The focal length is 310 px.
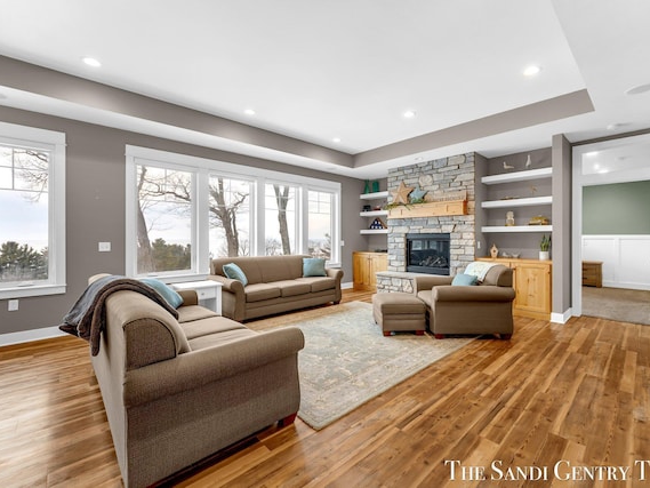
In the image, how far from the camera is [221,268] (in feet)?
16.2

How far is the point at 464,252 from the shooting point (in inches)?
209

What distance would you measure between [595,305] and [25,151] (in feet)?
27.9

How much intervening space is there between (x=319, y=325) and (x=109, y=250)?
115 inches

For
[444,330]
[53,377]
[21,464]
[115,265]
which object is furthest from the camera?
[115,265]

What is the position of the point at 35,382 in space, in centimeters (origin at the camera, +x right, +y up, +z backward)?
(-239, -115, -271)

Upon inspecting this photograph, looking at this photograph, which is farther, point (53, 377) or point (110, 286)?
point (53, 377)

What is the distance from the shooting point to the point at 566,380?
2.48 meters

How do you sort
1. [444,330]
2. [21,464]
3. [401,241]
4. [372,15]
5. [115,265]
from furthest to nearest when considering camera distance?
1. [401,241]
2. [115,265]
3. [444,330]
4. [372,15]
5. [21,464]

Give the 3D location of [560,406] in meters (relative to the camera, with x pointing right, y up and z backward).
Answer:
(1.66, -1.14, -2.10)

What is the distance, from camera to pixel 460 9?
2.26 m

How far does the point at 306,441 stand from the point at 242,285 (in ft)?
9.51

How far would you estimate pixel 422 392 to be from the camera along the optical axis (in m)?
2.35

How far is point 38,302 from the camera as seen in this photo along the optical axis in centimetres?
377

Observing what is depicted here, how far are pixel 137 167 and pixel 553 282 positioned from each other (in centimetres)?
611

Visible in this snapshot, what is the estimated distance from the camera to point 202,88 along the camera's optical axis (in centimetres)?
368

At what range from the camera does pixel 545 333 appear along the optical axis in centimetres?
372

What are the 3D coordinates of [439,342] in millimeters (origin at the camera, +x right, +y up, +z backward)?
(1293, -1106, -3435)

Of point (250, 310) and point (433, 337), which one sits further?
point (250, 310)

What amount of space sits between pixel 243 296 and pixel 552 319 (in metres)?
4.36

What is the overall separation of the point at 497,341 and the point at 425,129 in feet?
10.8

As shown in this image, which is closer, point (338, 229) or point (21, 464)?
point (21, 464)

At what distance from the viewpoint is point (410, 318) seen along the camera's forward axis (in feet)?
12.1
